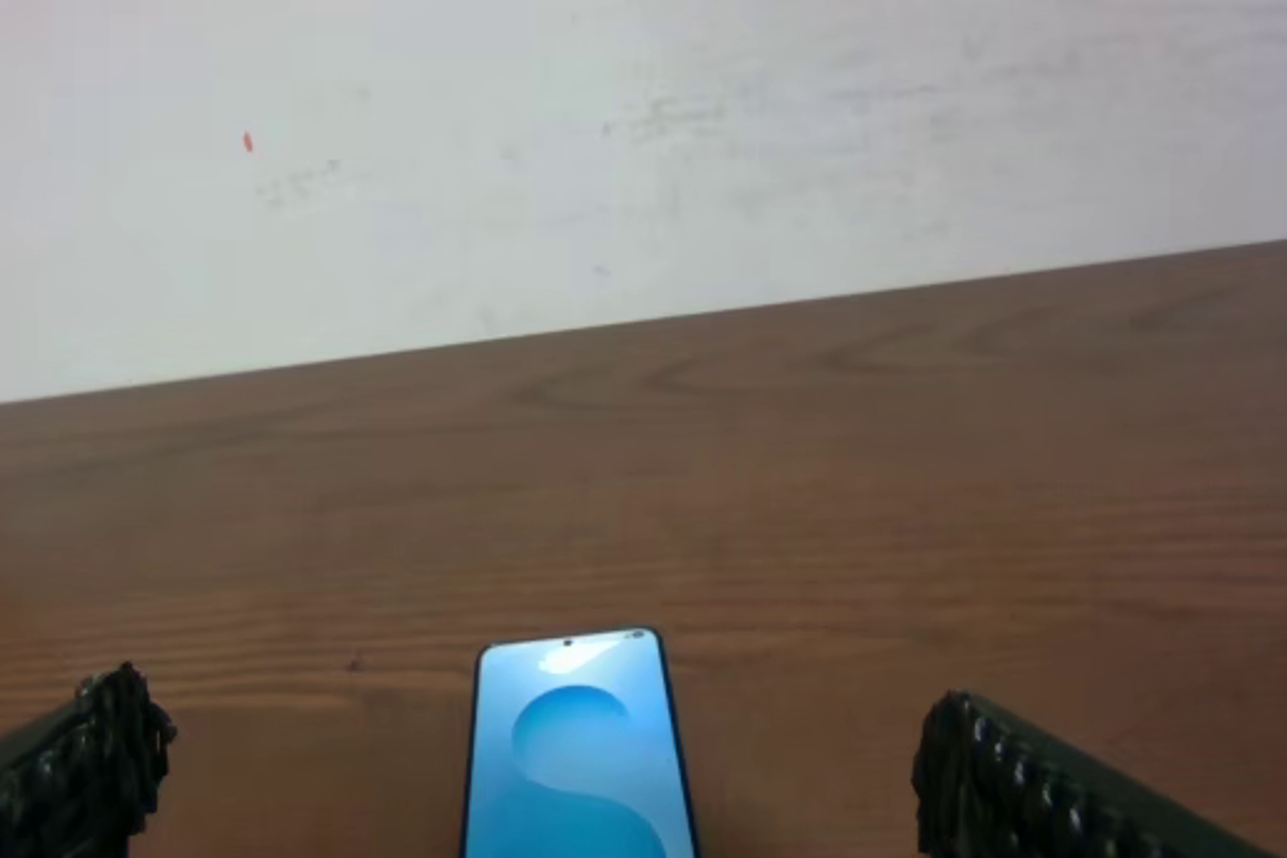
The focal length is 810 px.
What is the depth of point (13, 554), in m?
0.455
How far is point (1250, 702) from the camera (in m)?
0.272
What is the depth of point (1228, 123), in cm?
54.8
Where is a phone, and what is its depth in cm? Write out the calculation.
Location: (577, 799)
Opposite edges: (470, 763), (682, 763)
Size in pixels = 682 - 470 = 212 px
Actual size ≈ 7.4 cm
Depth = focal length × actual size / size in pixels = 810 × 7.4 / 212 = 28.3 cm
